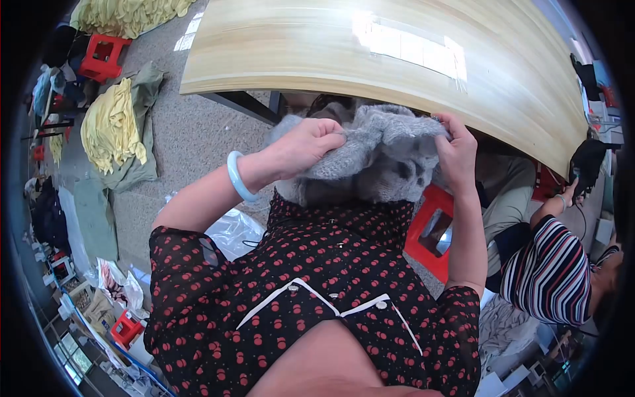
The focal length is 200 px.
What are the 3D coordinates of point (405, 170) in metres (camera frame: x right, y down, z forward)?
(0.179, -0.054, 0.390)

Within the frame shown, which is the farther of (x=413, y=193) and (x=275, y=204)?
(x=275, y=204)

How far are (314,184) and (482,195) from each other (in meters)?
0.879

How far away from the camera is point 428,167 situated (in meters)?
0.395

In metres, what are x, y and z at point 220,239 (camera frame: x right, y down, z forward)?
(-0.570, 0.247, 1.077)

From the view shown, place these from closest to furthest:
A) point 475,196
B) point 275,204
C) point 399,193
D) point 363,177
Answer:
point 475,196
point 363,177
point 399,193
point 275,204

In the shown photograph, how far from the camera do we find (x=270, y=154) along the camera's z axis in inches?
8.69

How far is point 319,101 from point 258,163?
0.333 m

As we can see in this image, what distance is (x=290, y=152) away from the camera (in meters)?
0.221

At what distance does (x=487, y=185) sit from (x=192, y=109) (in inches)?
64.98

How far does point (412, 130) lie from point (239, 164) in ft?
0.743

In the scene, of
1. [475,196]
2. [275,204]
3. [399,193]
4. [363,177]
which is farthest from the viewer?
[275,204]

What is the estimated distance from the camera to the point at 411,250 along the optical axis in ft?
3.106

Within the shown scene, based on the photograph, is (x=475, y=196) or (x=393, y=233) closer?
(x=475, y=196)

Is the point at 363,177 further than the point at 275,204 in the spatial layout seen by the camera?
No

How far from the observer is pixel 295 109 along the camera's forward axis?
0.990 m

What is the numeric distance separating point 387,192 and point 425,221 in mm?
723

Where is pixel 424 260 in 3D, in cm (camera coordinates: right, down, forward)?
(53.3, 32.0, 88.1)

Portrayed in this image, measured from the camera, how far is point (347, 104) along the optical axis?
0.433 meters

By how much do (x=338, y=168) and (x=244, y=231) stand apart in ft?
3.189

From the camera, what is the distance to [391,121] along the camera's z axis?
0.262m

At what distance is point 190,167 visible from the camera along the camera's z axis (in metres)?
1.054

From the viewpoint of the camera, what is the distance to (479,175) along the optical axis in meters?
0.737
